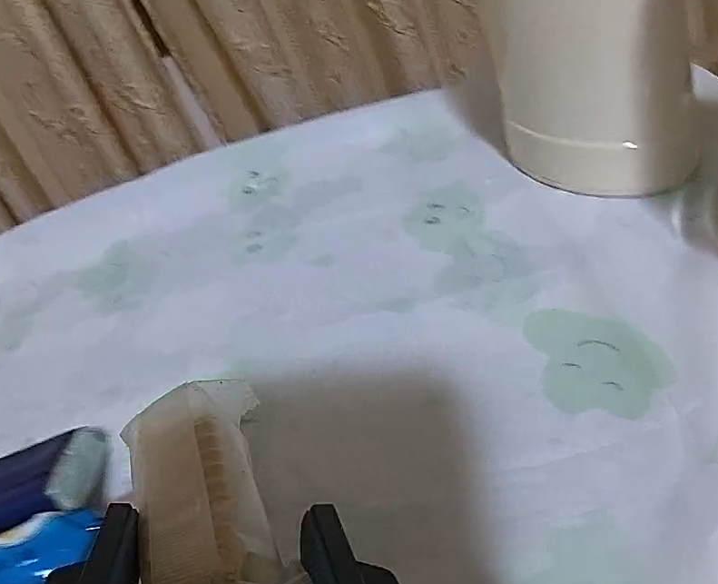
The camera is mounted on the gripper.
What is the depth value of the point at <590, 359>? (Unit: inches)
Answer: 8.0 inches or so.
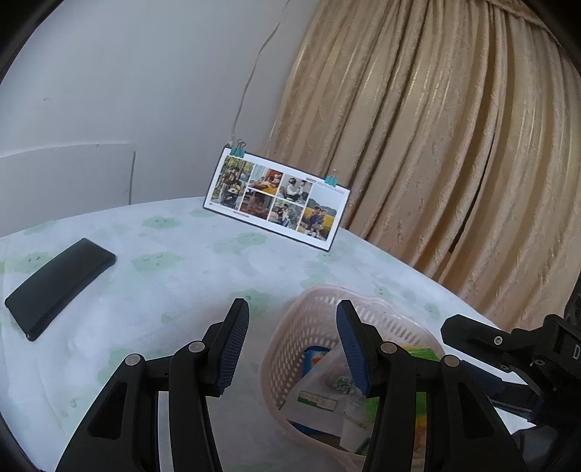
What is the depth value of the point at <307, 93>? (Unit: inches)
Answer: 37.8 inches or so.
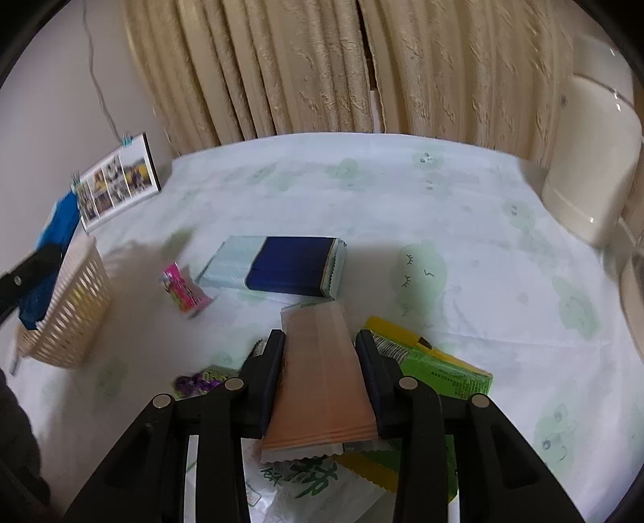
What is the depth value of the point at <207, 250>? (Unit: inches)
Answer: 9.6 inches or so.
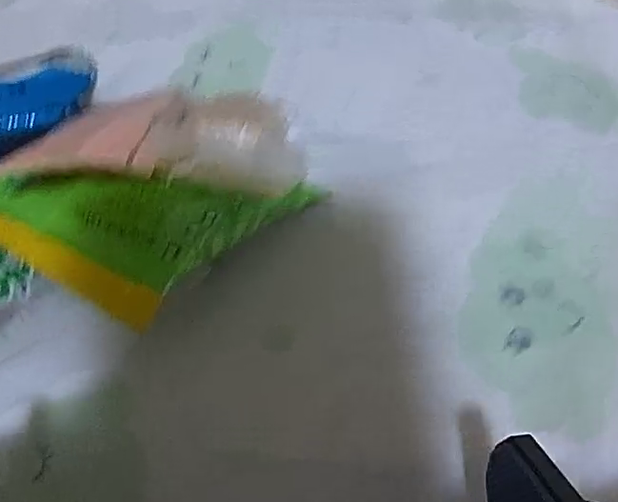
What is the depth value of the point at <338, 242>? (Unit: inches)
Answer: 6.8 inches or so.
